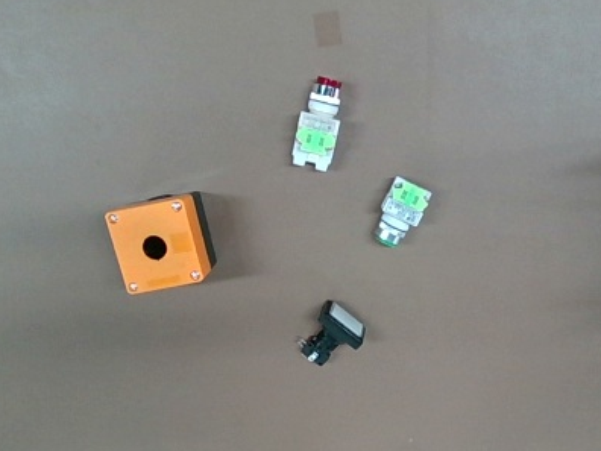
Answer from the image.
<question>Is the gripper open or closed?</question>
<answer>That can't be told, because no part of the gripper is visible in the photo.</answer>
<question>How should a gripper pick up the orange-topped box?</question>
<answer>Grip it firmly by two opposite sides, keeping the fingers clear of the hole in its top.</answer>
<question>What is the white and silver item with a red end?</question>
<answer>It looks like a red push-button switch with a white contact block.</answer>
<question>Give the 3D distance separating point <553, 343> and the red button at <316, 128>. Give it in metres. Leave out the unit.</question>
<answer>0.334</answer>
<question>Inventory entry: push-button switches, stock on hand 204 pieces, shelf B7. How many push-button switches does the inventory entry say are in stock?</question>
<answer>The entry lists 204 pieces in stock.</answer>
